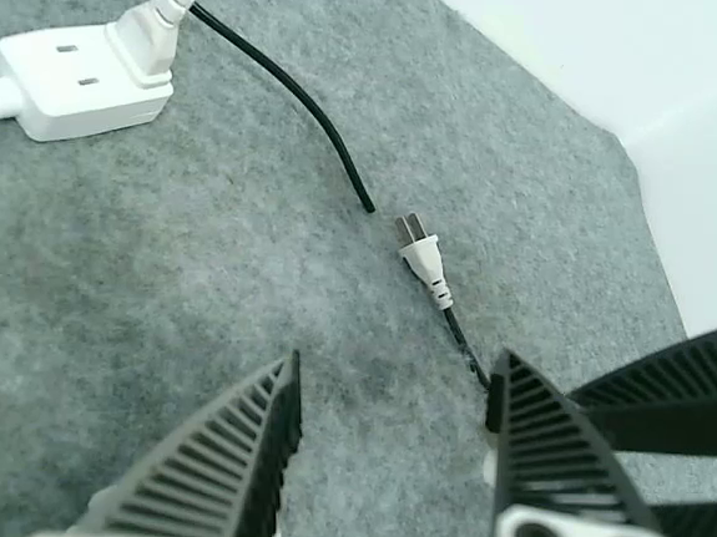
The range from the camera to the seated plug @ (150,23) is 15.4 cm.
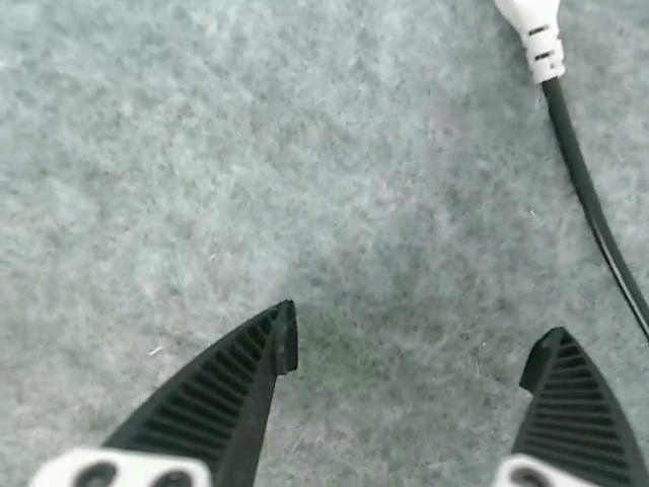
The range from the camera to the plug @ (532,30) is 13.4 cm.
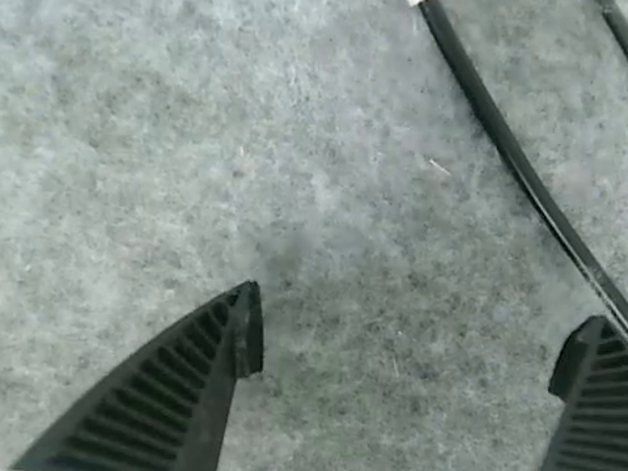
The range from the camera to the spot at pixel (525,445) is 16.2 cm.
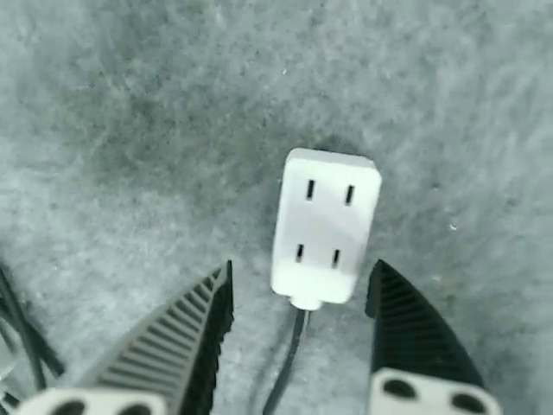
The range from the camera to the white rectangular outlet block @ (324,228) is 12.0 cm.
